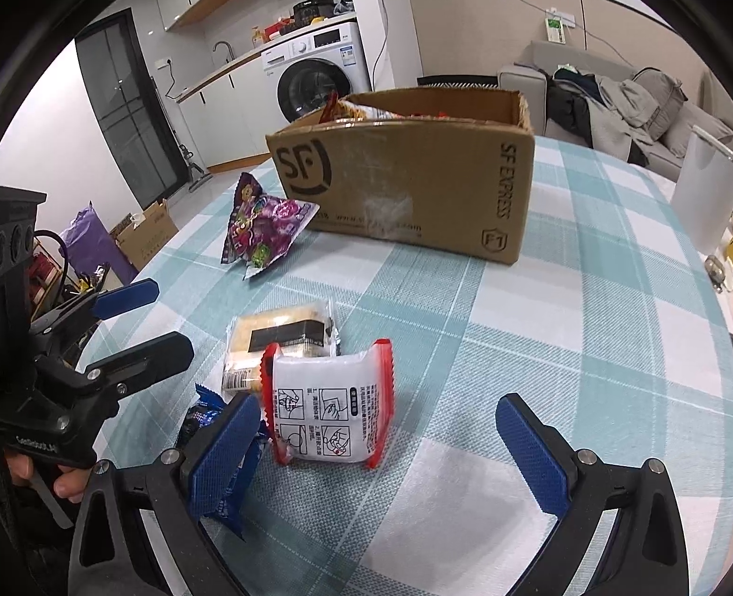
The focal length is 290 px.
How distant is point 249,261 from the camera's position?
0.821 ft

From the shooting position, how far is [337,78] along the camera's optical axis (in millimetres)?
1160

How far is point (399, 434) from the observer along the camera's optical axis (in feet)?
0.435

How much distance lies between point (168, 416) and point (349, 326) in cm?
15.7

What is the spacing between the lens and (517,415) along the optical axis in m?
0.083

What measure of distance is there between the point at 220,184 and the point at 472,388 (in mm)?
2468

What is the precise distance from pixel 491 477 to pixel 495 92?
0.312 meters

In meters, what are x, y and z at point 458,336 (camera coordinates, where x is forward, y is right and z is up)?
(0.164, 0.055, -0.023)

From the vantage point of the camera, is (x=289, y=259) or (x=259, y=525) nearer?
(x=259, y=525)

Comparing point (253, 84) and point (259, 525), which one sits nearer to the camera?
point (259, 525)

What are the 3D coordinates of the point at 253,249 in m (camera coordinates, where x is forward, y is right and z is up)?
(0.243, -0.102, 0.045)

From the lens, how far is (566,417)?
11.4 cm

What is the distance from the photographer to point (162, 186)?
1947 millimetres

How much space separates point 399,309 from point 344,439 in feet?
0.318

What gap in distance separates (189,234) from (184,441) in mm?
339

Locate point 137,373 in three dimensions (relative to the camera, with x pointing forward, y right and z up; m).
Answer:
(0.091, -0.099, -0.030)

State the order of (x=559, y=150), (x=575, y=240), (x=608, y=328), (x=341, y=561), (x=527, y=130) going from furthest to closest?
(x=559, y=150) → (x=575, y=240) → (x=608, y=328) → (x=527, y=130) → (x=341, y=561)

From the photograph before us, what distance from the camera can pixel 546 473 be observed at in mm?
58

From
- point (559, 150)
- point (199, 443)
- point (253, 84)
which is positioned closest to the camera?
point (199, 443)

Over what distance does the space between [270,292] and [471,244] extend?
0.160 m

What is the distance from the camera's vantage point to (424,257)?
0.707ft

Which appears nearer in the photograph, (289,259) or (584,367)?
(584,367)

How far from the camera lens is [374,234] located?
0.771ft
